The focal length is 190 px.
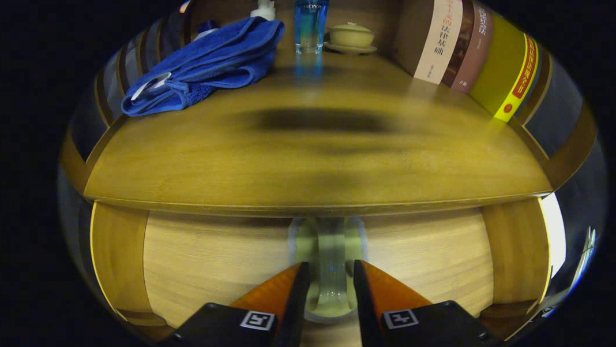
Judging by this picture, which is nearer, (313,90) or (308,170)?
(308,170)

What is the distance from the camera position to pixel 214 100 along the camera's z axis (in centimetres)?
13.9

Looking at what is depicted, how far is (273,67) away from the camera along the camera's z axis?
187 millimetres

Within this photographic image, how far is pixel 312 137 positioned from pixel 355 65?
0.169m

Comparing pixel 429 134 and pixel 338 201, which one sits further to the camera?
pixel 429 134

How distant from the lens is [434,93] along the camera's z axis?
0.506 ft

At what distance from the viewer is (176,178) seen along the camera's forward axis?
87 millimetres

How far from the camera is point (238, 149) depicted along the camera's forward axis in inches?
3.82

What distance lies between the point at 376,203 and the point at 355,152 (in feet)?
0.109

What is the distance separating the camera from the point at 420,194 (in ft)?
0.250

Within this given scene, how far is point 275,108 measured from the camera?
0.399 feet

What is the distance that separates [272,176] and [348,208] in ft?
0.121

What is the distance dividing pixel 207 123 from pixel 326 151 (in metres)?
0.088

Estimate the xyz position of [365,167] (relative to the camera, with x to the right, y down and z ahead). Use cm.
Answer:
(2.7, -0.3, 8.7)

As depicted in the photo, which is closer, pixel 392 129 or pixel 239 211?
pixel 239 211

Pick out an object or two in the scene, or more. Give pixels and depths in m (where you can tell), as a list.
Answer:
- drawer [214, 265]
- countertop [312, 167]: 0.087 m
- blue towel [208, 63]

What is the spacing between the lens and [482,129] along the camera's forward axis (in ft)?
0.386

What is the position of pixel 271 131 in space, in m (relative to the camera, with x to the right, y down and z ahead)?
(-0.021, -0.028, 0.105)
